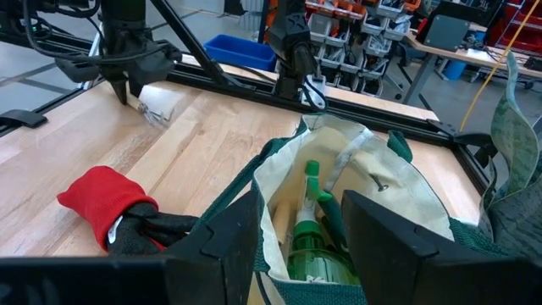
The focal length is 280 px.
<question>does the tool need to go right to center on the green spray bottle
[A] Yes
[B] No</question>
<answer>[A] Yes</answer>
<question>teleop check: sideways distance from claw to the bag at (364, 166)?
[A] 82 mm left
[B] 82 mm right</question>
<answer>[B] 82 mm right</answer>
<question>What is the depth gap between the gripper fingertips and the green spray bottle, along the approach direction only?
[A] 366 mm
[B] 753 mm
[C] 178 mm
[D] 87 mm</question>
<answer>[D] 87 mm</answer>
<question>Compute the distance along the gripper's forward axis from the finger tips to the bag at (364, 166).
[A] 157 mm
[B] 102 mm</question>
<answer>[A] 157 mm</answer>
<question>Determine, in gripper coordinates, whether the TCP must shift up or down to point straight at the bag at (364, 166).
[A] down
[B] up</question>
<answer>[A] down</answer>
